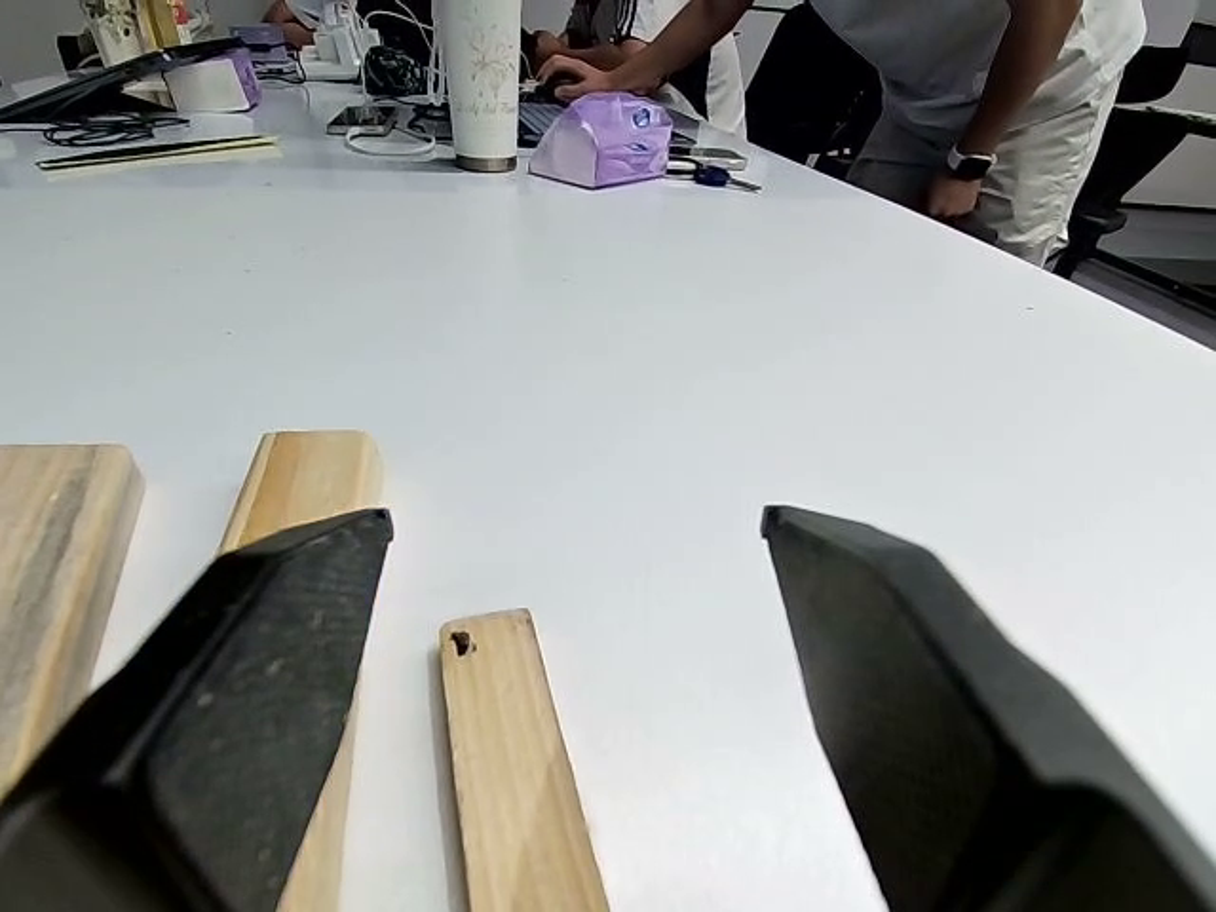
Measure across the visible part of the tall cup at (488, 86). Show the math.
True size ≈ 6.5 cm
Edges: (447, 86), (517, 86)
Apparent size = 517 − 447 = 70 px
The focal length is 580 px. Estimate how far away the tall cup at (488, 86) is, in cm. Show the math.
Distance from the camera = focal length × true size / apparent size = 580 × 6.5 / 70 = 53.9 cm
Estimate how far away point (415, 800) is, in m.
0.126
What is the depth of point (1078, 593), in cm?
18.8
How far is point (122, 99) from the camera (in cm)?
68.3
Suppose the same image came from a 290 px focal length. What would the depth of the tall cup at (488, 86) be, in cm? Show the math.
Distance from the camera = focal length × true size / apparent size = 290 × 6.5 / 70 = 26.9 cm
